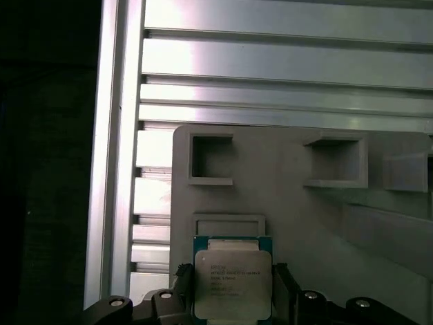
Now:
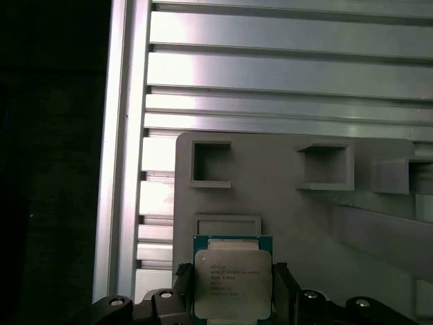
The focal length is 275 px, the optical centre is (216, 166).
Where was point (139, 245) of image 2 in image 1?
[133, 246]
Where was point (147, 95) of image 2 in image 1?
[142, 85]
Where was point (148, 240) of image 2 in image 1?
[143, 241]
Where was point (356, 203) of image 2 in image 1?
[367, 202]
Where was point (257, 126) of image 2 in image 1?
[260, 118]
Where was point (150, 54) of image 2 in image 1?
[145, 40]
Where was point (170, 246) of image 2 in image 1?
[167, 247]
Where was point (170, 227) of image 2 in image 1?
[167, 227]
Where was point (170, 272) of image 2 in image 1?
[166, 274]
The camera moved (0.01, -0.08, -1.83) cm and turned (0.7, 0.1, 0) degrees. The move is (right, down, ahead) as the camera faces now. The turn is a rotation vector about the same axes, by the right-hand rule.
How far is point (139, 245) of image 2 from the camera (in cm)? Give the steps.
Match in image 1: (133, 246)
Lens distortion: small
Corrected for the turn = (133, 246) rotated by (-0.7, -0.1, 0) degrees = (132, 250)
Disparity in x = 132 − 139 = -7 px, too small to triangulate
Estimated depth ≈ 24.8 cm
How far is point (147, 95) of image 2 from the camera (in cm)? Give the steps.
Match in image 1: (142, 85)
Lens distortion: small
Corrected for the turn = (142, 85) rotated by (-0.7, -0.1, 0) degrees = (142, 89)
Disparity in y = 89 − 95 = -6 px, too small to triangulate
Estimated depth ≈ 25.4 cm
